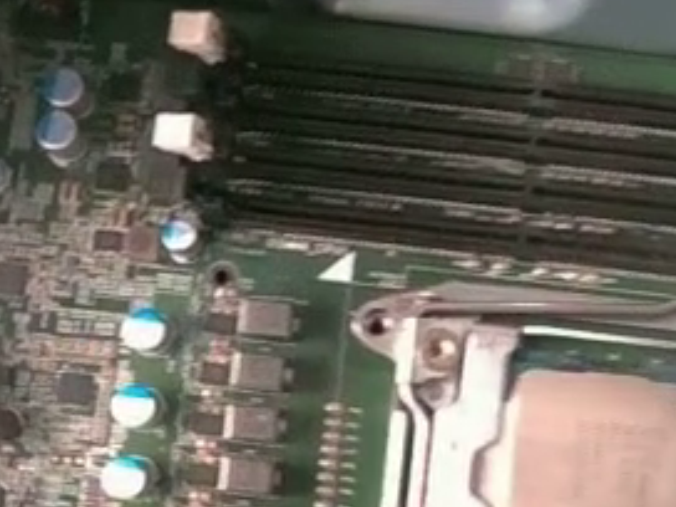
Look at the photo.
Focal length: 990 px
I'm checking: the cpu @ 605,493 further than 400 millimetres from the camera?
no

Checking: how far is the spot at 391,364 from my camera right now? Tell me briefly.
It's roughly 200 millimetres from the lens.

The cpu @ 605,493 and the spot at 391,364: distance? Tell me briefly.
I'd say 50 millimetres.

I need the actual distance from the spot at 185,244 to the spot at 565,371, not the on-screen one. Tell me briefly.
About 80 millimetres apart.

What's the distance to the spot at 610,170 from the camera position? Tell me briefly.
Somewhere near 205 millimetres.

